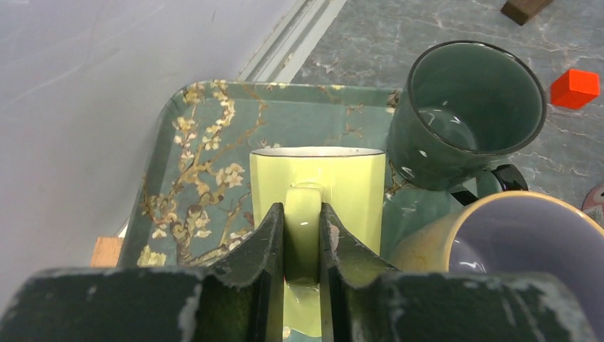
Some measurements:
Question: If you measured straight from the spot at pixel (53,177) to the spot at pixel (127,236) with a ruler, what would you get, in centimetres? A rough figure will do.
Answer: Close to 7 centimetres.

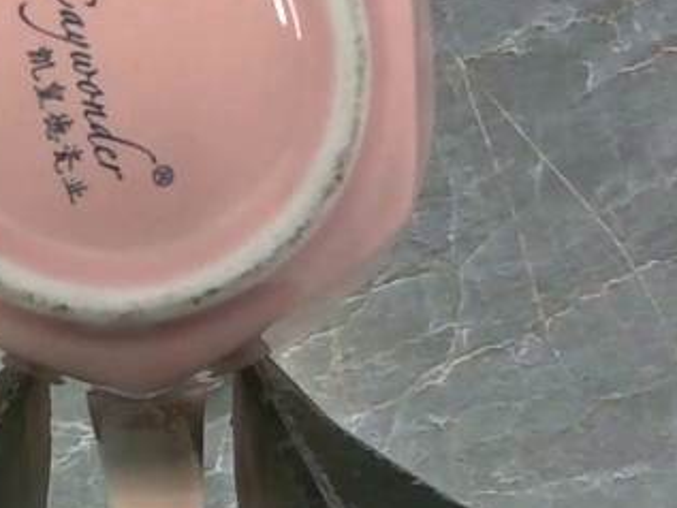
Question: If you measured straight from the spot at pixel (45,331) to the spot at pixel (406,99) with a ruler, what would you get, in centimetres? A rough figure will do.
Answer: Close to 5 centimetres.

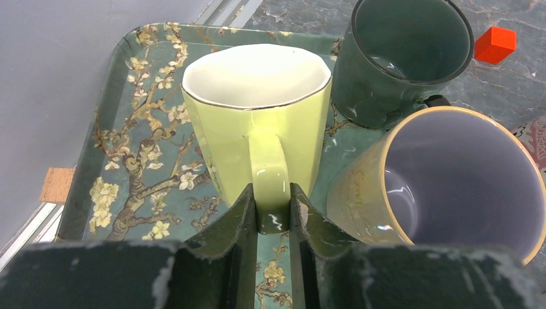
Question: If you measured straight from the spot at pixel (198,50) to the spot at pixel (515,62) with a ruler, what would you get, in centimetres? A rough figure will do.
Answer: Close to 35 centimetres.

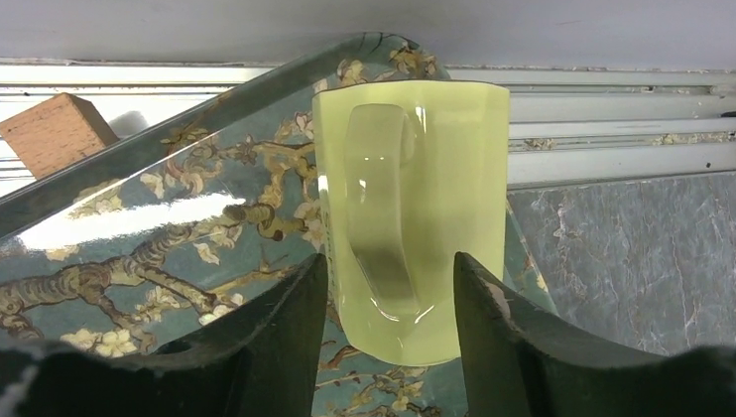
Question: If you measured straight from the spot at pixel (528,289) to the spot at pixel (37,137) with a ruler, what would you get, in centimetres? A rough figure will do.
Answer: Close to 25 centimetres.

